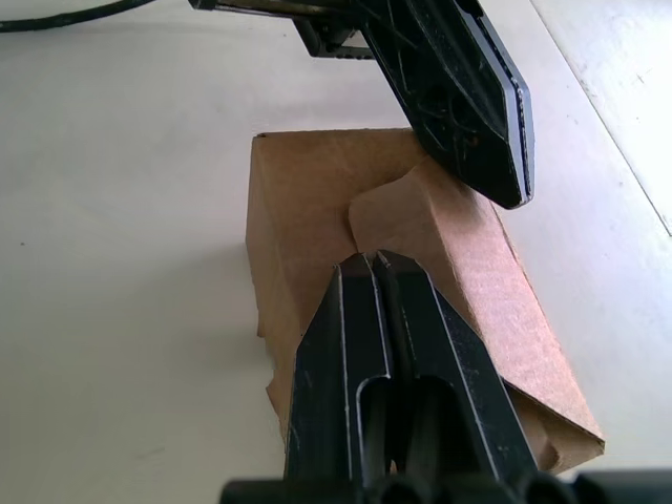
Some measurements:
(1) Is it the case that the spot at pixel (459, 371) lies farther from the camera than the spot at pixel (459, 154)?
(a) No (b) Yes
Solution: a
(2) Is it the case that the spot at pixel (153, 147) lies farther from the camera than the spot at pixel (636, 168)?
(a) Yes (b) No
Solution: b
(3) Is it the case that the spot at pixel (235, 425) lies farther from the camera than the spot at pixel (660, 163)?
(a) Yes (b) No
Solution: b
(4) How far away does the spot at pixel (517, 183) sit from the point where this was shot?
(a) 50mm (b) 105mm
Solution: b
